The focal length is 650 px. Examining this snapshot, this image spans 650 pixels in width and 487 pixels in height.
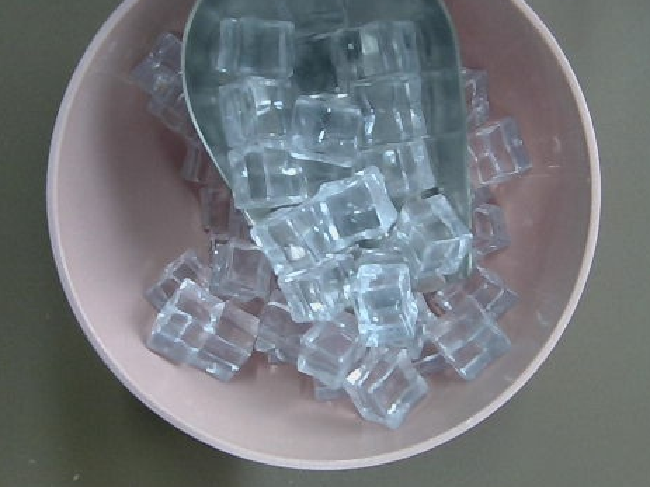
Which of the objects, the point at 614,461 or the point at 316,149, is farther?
the point at 614,461

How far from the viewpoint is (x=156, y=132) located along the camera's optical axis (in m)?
0.29

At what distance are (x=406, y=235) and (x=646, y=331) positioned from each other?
0.562 feet

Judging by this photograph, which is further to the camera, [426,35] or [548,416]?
[548,416]

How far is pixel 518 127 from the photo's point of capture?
0.28 meters

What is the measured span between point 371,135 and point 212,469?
19.7cm

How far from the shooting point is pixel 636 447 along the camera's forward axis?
13.38 inches

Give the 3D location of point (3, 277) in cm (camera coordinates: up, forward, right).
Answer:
(-1.7, 32.9, -16.2)

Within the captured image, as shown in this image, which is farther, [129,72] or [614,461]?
[614,461]

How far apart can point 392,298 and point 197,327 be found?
82 millimetres

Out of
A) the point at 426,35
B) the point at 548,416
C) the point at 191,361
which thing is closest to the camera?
the point at 426,35

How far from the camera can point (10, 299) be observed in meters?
0.33

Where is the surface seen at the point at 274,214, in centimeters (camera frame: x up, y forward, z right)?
(1.1, 24.5, -1.9)

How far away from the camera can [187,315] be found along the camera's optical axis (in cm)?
26.7

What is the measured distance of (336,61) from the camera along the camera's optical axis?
244 millimetres

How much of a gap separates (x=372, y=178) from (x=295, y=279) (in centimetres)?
4.9

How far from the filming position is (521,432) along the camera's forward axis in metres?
0.34

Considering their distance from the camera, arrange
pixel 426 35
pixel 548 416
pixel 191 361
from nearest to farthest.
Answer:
pixel 426 35, pixel 191 361, pixel 548 416

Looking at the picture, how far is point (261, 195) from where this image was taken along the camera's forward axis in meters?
0.24

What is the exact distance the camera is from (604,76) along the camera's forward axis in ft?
1.08

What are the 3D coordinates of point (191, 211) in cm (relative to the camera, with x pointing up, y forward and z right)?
(1.6, 31.1, -6.4)

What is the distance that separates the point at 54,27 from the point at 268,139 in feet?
0.51

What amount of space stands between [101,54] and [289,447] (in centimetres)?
16.1
